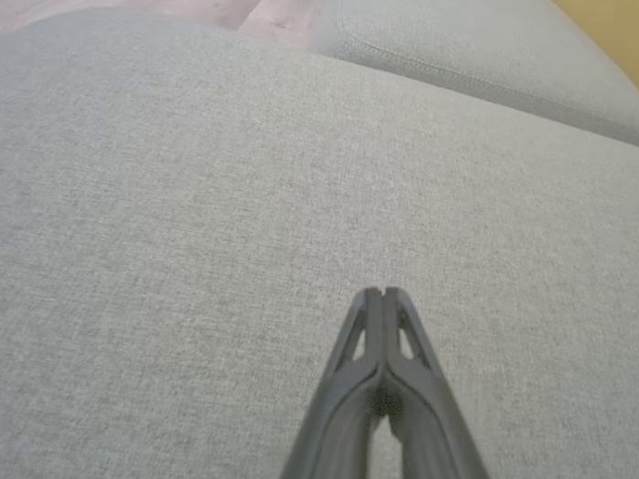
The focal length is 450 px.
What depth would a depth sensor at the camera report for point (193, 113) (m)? 0.291
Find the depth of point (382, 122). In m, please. 0.325
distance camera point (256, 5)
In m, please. 1.578
